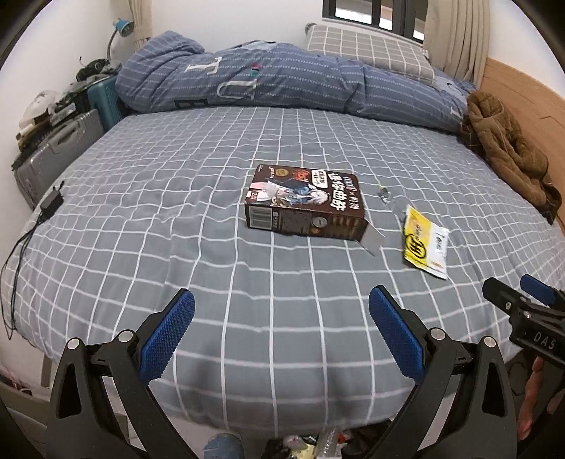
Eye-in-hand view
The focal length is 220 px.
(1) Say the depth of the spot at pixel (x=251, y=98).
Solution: It's about 68.4 centimeters away.
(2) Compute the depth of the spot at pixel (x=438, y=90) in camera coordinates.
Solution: The camera is 61.8 centimeters from the spot at pixel (x=438, y=90).
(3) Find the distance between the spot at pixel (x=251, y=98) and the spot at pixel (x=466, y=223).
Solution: Just about 76.5 centimeters.
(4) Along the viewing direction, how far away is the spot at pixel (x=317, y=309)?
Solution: It's about 21.2 centimeters away.
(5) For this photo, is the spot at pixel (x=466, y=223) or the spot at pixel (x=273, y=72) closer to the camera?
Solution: It looks like the spot at pixel (x=466, y=223) is nearer.
